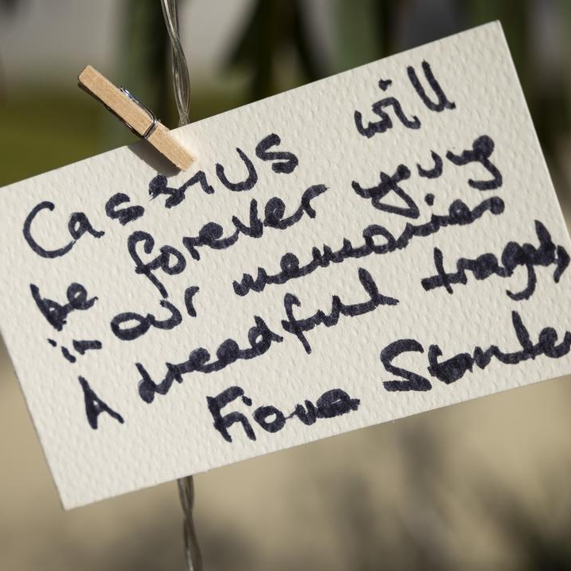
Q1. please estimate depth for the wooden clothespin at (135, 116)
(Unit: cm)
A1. Approximately 17.3 cm.

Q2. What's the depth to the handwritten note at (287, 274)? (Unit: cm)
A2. I'd estimate 18.0 cm.

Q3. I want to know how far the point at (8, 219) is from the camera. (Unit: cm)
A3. Estimated at 18.1 cm.

